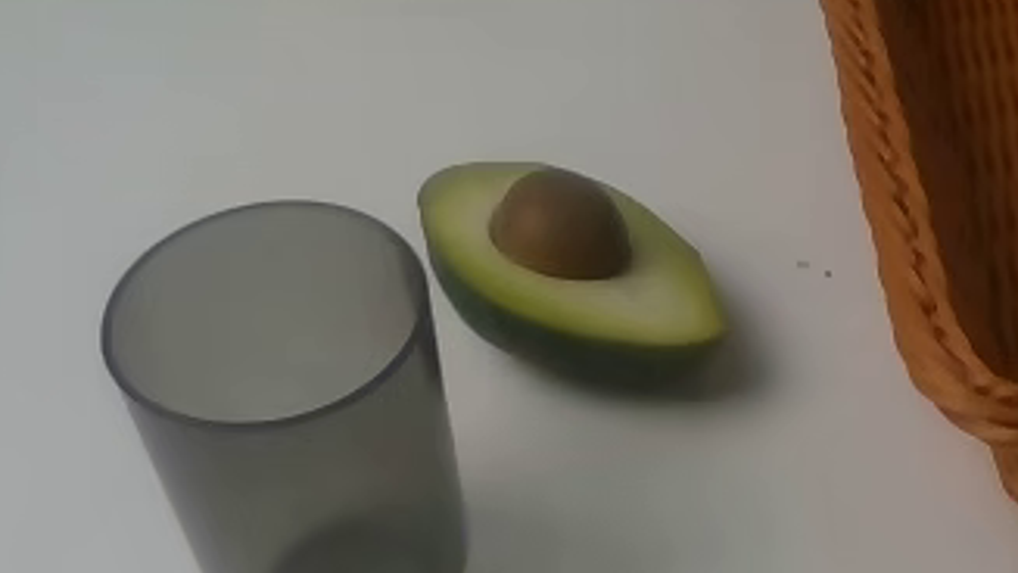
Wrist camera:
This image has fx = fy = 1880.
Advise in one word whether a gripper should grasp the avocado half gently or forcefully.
Gently

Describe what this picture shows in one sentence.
A translucent grey cup and a halved avocado with its pit sit on a white surface, with part of an orange-brown woven basket at the right.

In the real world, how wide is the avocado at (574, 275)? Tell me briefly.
Somewhere near 51 mm.

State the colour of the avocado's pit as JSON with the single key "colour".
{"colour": "brown"}

